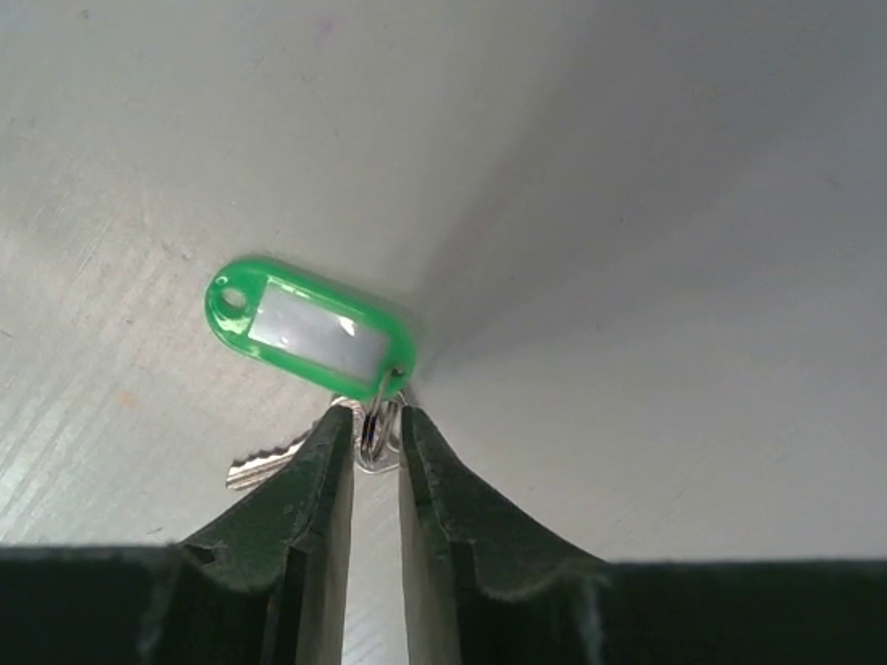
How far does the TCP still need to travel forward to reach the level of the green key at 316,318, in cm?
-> 2.2cm.
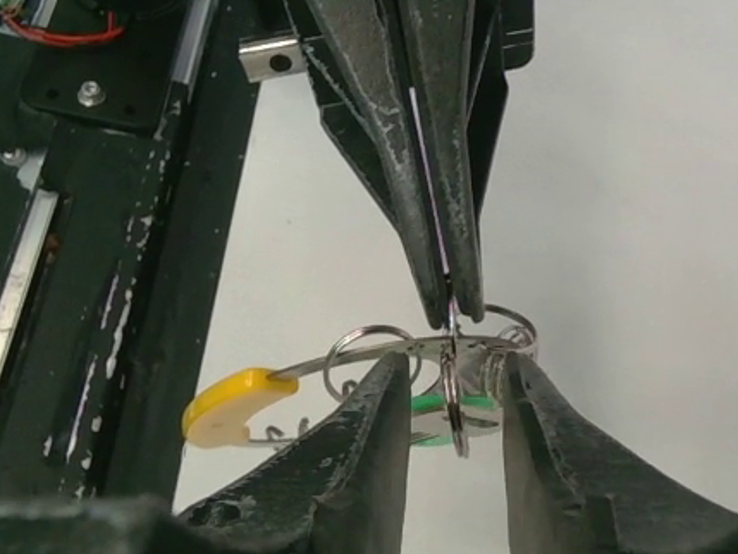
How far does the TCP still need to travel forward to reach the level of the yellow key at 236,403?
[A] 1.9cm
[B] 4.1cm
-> A
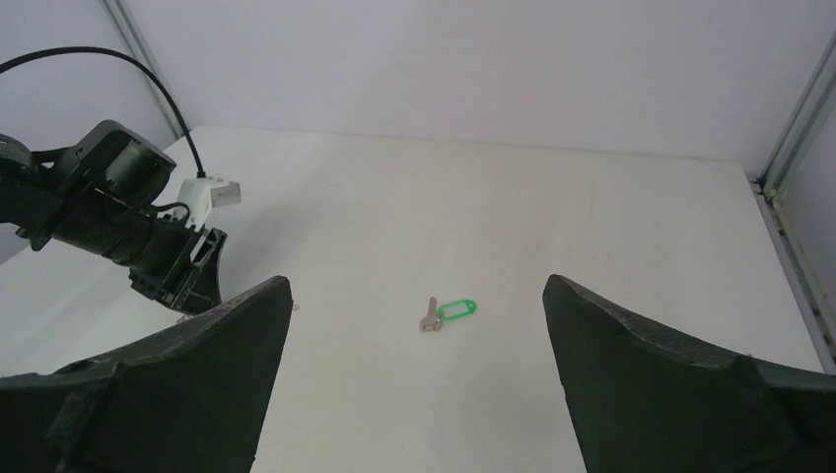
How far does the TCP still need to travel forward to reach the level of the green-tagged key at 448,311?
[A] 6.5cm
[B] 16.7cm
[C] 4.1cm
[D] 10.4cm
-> B
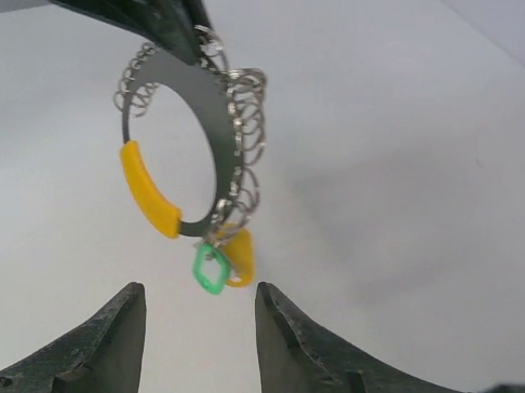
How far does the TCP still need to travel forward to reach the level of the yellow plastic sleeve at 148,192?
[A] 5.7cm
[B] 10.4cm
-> B
